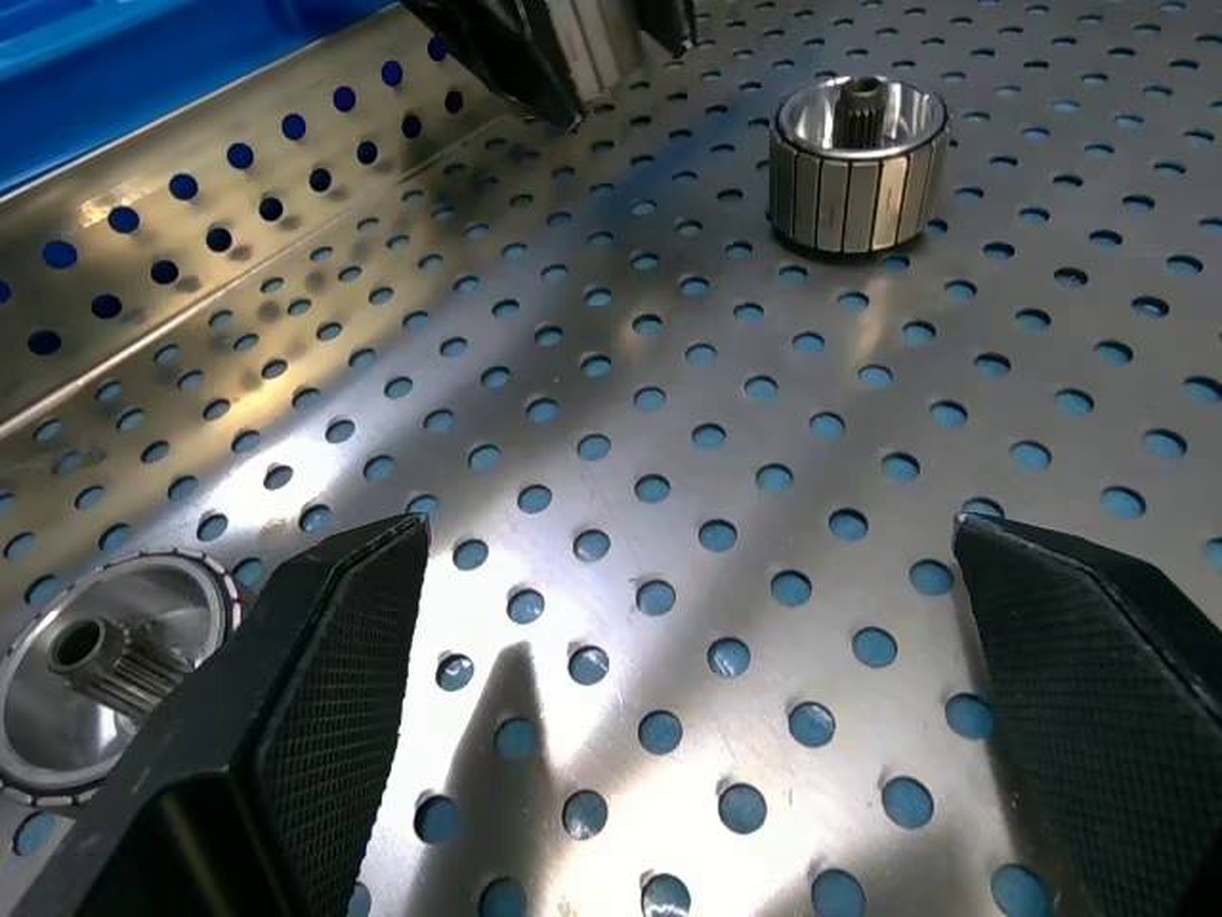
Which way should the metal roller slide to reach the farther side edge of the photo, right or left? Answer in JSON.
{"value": "left"}
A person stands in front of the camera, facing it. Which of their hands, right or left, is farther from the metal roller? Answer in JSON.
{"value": "right"}
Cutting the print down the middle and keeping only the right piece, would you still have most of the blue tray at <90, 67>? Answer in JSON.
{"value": "no"}
